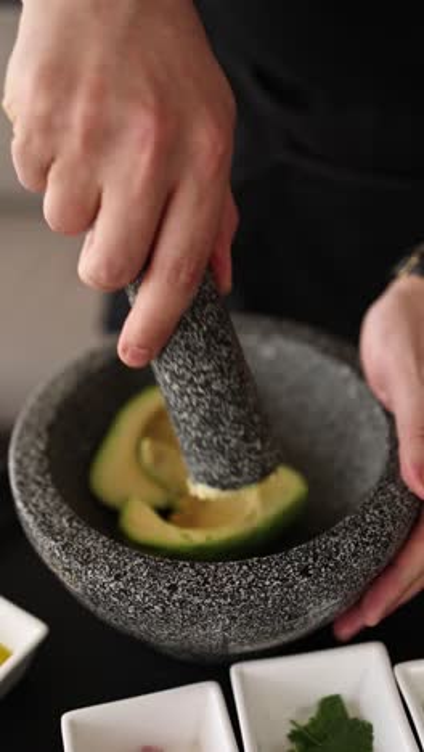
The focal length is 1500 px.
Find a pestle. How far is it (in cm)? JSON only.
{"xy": [214, 397], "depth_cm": 66.5}
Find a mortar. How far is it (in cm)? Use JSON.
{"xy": [238, 587], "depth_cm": 61.4}
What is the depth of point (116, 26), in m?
0.616
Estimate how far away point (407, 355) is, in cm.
71.9
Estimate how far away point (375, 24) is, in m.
0.777
